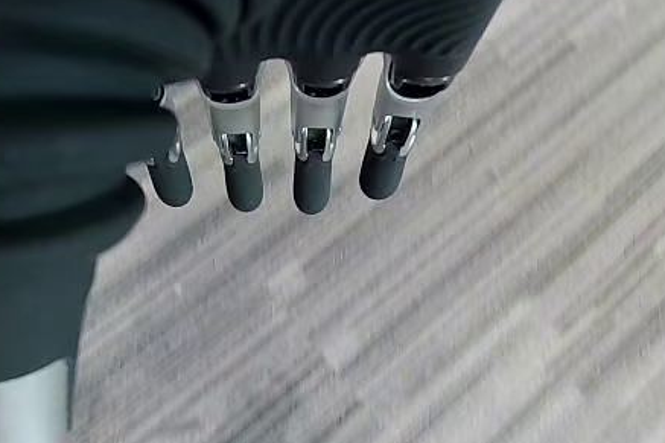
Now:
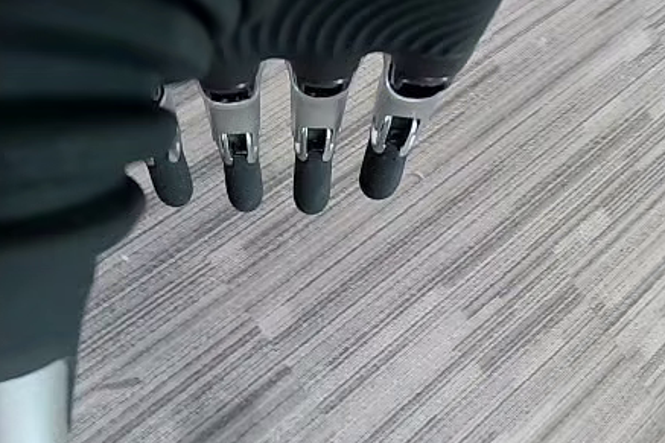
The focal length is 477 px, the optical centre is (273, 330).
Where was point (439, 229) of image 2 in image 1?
[521, 233]
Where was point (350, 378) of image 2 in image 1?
[429, 408]
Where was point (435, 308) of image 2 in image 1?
[523, 323]
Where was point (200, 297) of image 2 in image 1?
[258, 326]
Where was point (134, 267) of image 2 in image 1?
[188, 296]
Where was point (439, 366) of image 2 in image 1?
[530, 390]
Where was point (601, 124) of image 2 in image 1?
out of view
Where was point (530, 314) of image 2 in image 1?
[633, 324]
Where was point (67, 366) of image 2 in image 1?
on the gripper
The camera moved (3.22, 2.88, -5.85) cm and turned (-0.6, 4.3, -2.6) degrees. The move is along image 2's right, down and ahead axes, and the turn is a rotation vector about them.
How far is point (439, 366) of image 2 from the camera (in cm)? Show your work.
In image 1: (530, 390)
Lens distortion: small
Without the rotation = (530, 390) rotated by (0.6, -4.3, 2.6) degrees = (483, 393)
Parallax in x = 483 - 439 = 44 px
Pixels from centre = 483 - 273 = 210 px
Depth = (focal length * move right - pixels from centre * move ahead) / parallax = (477 * 3.22 - 210 * (-5.85)) / 44 = (1535.94 - (-1228.5)) / 44 = 2764.44 / 44 = 62.8 cm
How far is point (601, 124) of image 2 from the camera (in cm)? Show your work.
In image 1: out of view, so can't triangulate
Depth by eye ≈ 73.9 cm
